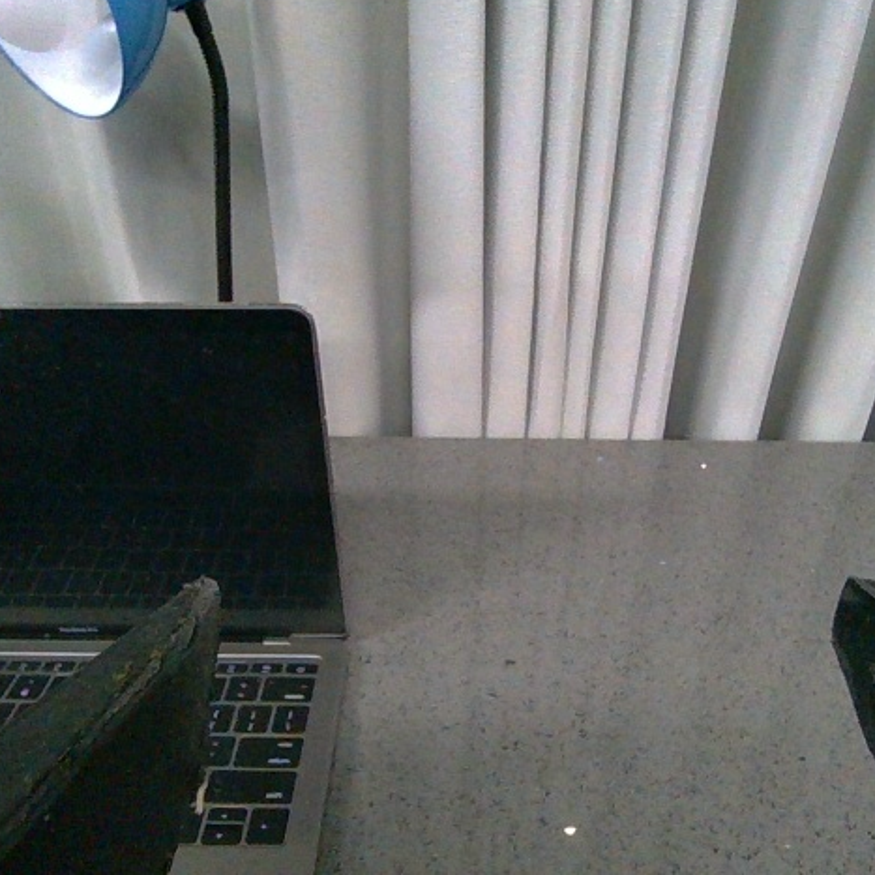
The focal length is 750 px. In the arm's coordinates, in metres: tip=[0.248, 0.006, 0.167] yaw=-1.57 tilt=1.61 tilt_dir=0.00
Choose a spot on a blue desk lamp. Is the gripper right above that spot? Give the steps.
Blue desk lamp: at (81, 34)
Where the gripper would land: below the picture
Offset right in the picture ≈ -0.186 m
Offset up in the picture ≈ 0.324 m
Picture right, in the arm's axes = (cos(yaw), sin(yaw)) = (cos(-1.57), sin(-1.57)) = (0.001, -1.000)
Picture up, in the arm's axes = (-sin(yaw), cos(yaw)) = (1.000, 0.001)
Move = offset right × picture right + offset up × picture up = -0.186 × (0.001, -1.000) + 0.324 × (1.000, 0.001) = (0.324, 0.186) m
New position = tip + move = (0.248, 0.006) + (0.324, 0.186) = (0.572, 0.192) m
Distance to move = √(0.324² + 0.186²) = 0.374 m
Lined up (within 0.02 m)? 0.374 ≥ 0.02, so no
